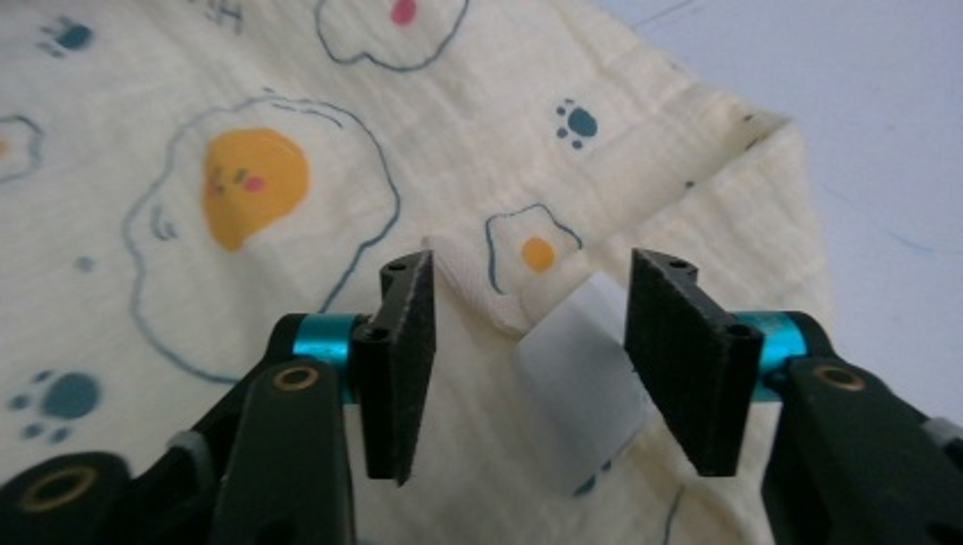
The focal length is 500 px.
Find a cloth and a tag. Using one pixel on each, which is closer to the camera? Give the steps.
Cloth: pixel (253, 144), depth ≈ 14.3 cm
Tag: pixel (587, 396), depth ≈ 9.8 cm
Comparison: 9.8 < 14.3
Answer: tag
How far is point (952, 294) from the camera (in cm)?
14.3
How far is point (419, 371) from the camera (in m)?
0.086
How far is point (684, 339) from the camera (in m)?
0.077
